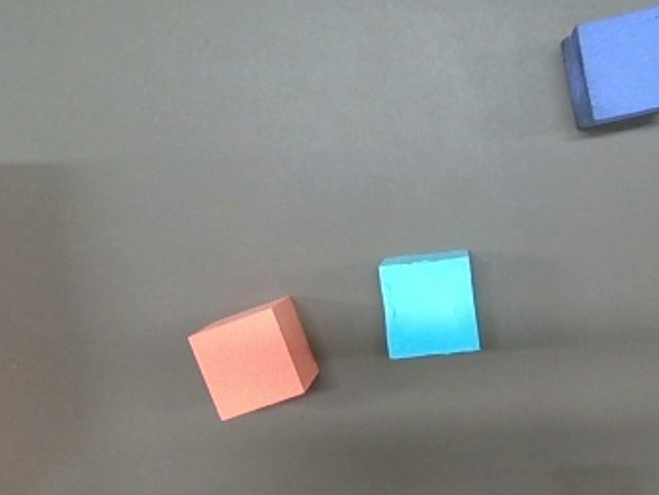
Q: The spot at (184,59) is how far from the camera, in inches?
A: About 21.5 in from the camera.
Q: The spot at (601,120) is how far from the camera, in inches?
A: About 17.9 in from the camera.
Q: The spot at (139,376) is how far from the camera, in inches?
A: About 22.5 in from the camera.
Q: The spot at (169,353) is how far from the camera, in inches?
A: About 22.3 in from the camera.
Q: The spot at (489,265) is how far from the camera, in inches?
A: About 20.7 in from the camera.
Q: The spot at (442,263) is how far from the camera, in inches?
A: About 18.6 in from the camera.
